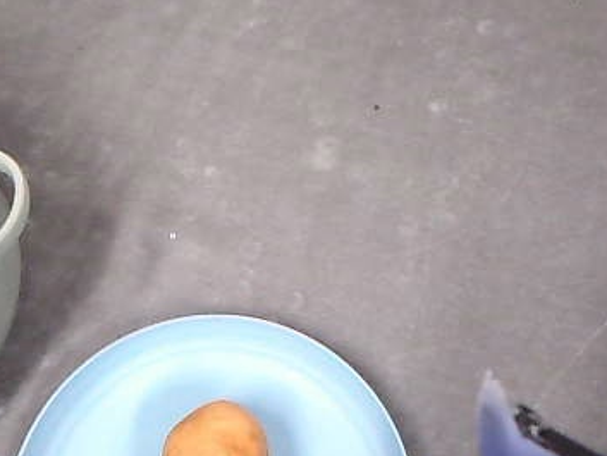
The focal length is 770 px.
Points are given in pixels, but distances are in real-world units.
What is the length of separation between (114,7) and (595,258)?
0.384 metres

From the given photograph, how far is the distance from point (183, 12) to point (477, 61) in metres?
0.216

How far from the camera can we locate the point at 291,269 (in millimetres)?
466

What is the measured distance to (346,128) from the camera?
525 millimetres

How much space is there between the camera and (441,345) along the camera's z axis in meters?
0.440

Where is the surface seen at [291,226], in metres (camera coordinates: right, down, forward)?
(-0.008, -0.001, 0.483)

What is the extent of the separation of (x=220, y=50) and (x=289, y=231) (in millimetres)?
164

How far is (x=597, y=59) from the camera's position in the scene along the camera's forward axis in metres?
0.555

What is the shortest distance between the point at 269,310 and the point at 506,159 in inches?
7.21

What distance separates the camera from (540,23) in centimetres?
57.5

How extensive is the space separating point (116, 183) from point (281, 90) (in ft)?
0.436

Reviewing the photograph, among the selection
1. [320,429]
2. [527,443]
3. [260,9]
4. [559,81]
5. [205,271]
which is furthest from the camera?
[260,9]

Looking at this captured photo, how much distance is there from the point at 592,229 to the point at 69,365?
31.6cm

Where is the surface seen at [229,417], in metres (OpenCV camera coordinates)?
(-0.035, 0.090, 0.362)

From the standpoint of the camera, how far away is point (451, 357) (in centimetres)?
43.6

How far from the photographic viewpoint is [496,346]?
1.441ft

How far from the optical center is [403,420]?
41.6 cm

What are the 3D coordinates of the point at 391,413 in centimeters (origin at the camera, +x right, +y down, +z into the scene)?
(4.7, 10.0, 41.9)

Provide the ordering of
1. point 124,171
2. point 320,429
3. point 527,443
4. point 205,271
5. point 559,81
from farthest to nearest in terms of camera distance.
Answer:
1. point 559,81
2. point 124,171
3. point 205,271
4. point 320,429
5. point 527,443

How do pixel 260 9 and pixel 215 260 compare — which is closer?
pixel 215 260

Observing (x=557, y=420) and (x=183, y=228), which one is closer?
(x=557, y=420)

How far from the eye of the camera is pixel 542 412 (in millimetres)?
419

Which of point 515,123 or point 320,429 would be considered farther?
point 515,123
